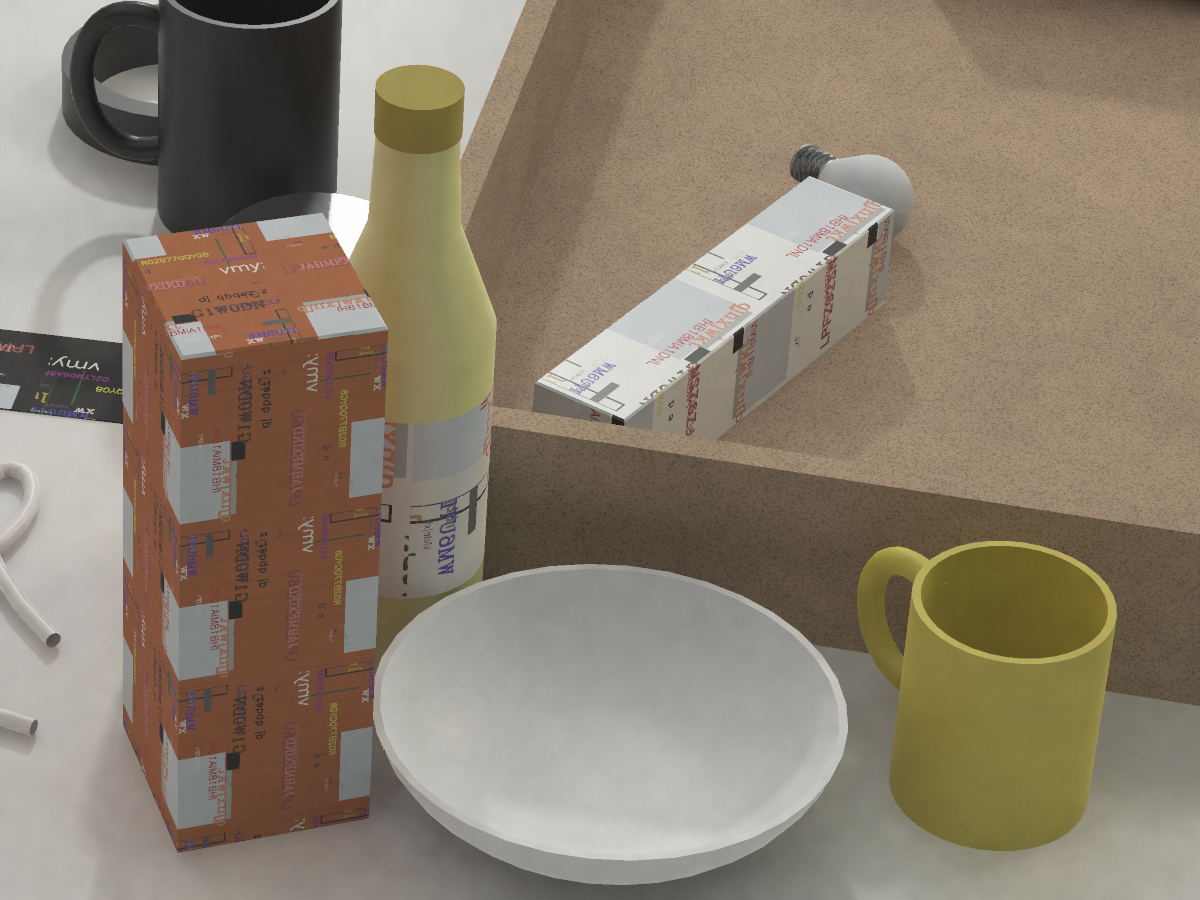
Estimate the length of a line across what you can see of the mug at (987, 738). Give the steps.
Physical size ≈ 10.7 cm
Edge pixels: (987, 541), (987, 849)
Apparent size = 849 − 541 = 308 px
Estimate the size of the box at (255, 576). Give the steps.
Physical size ≈ 21.5 cm
Edge pixels: (255, 222), (255, 838)
Apparent size = 838 − 222 = 616 px
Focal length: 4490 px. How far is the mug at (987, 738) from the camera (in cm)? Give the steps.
Depth = focal length × physical size / apparent size = 4490 × 10.7 / 308 = 156.0 cm
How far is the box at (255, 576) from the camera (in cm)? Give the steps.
Depth = focal length × physical size / apparent size = 4490 × 21.5 / 616 = 156.7 cm
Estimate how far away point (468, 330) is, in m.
1.537
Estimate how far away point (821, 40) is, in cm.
200.8
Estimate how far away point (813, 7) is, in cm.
203.2
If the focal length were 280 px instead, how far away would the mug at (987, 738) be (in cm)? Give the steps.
Depth = focal length × physical size / apparent size = 280 × 10.7 / 308 = 9.7 cm
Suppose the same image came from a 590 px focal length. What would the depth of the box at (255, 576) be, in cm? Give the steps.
Depth = focal length × physical size / apparent size = 590 × 21.5 / 616 = 20.6 cm
